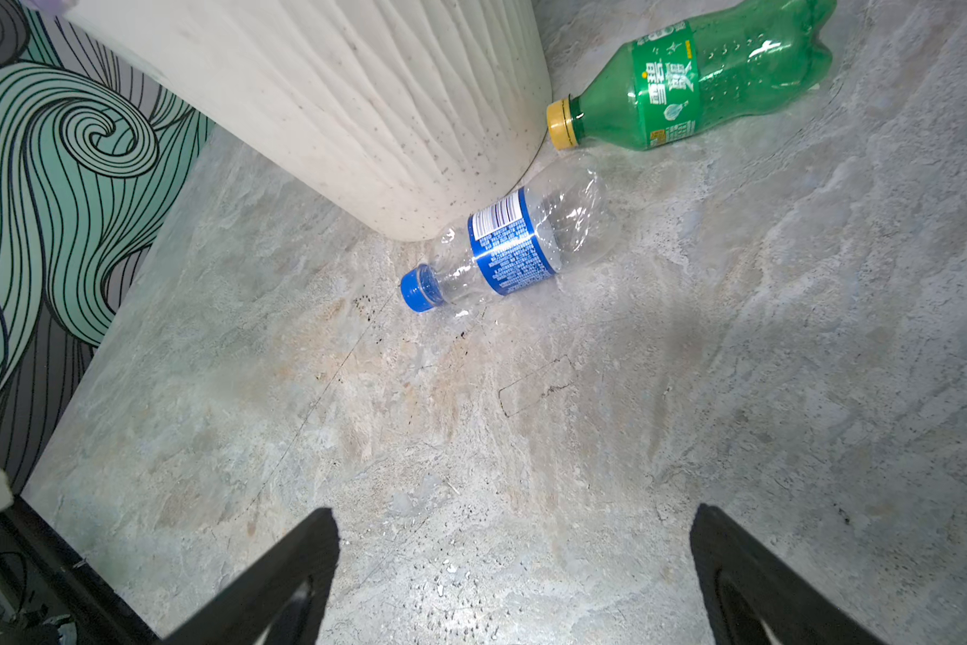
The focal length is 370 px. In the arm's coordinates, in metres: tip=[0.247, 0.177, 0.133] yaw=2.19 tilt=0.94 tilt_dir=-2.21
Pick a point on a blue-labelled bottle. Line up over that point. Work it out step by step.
Blue-labelled bottle: at (512, 241)
Spot straight below the gripper: (598, 506)
Error right in the picture ≈ -0.028 m
Error up in the picture ≈ 0.137 m
Picture right, in the arm's axes = (cos(yaw), sin(yaw)) = (cos(2.19), sin(2.19)) = (-0.580, 0.814)
Picture up, in the arm's axes = (-sin(yaw), cos(yaw)) = (-0.814, -0.580)
Move = error right * picture right + error up * picture up = -0.028 * (-0.580, 0.814) + 0.137 * (-0.814, -0.580) = (-0.095, -0.102) m
Goal = tip + move = (0.247, 0.177) + (-0.095, -0.102) = (0.152, 0.075) m
Distance to move = sqrt((-0.095)^2 + (-0.102)^2) = 0.139 m
Lined up to begin with (within 0.02 m)? 0.139 >= 0.02, so no
